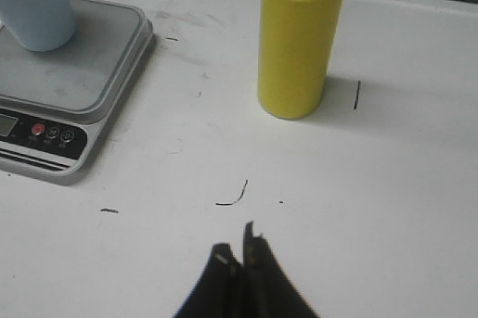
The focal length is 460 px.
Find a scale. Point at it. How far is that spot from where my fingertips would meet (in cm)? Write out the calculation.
Where the fingertips would meet: pixel (244, 277), depth ~ 11.7 cm
Scale: pixel (30, 114), depth ~ 42.7 cm
Forward = object depth - fingertip depth = 42.7 - 11.7 = 31.0 cm
Right of the fingertips ~ -19.1 cm
Down from the fingertips ~ -6.7 cm
Total distance = sqrt(forward**2 + right**2 + down**2) = sqrt(31.0**2 + (-19.1)**2 + (-6.7)**2) = 37.0 cm
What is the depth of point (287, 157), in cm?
42.1
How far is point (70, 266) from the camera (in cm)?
36.8
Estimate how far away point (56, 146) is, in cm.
40.6
